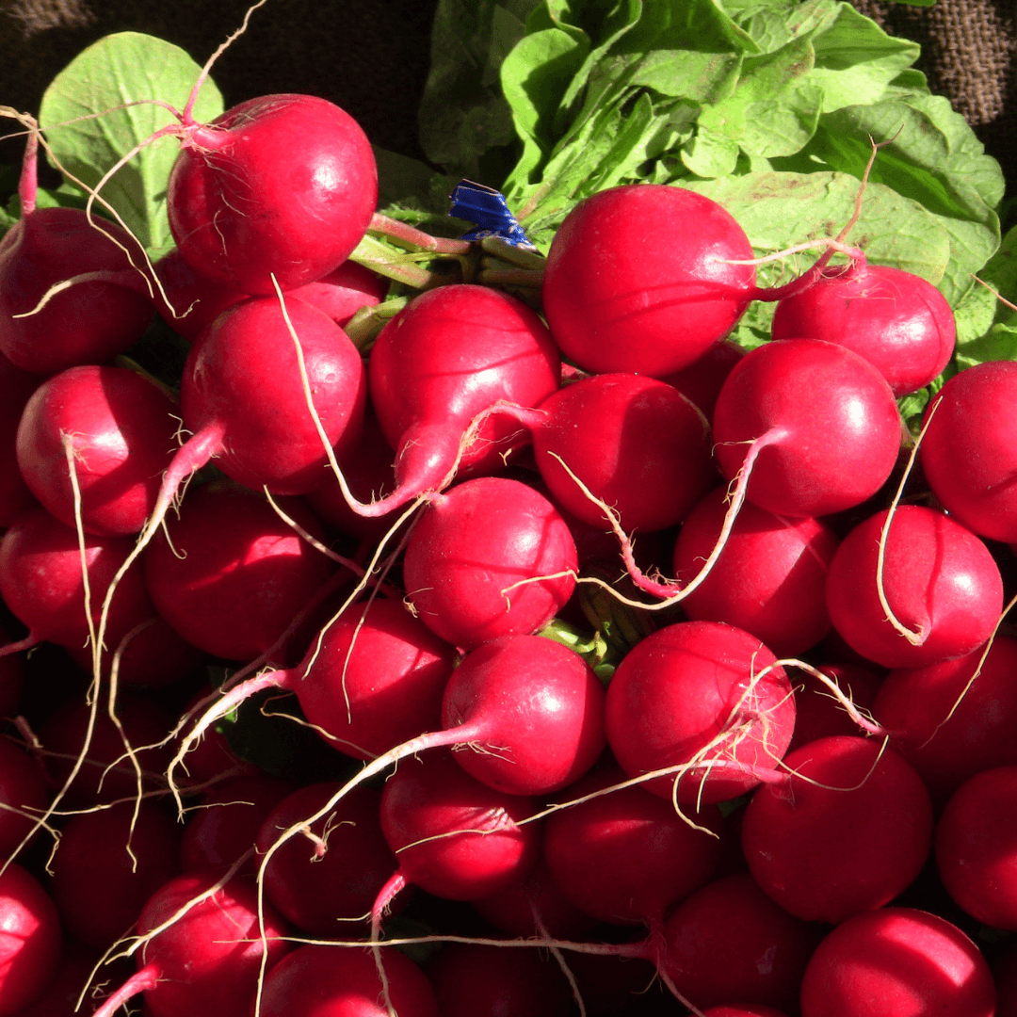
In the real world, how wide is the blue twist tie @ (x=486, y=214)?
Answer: Best guess: 0.9 cm.
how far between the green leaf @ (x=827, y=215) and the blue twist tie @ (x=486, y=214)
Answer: My estimate is 6.5 cm.
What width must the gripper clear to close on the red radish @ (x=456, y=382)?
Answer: Just about 2.6 cm.
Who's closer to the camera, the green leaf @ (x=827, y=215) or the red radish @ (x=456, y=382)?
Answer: It's the red radish.
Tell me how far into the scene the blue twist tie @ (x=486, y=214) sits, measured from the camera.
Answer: Maybe 22.0 cm.
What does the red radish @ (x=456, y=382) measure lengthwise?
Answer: Somewhere around 3.7 cm.
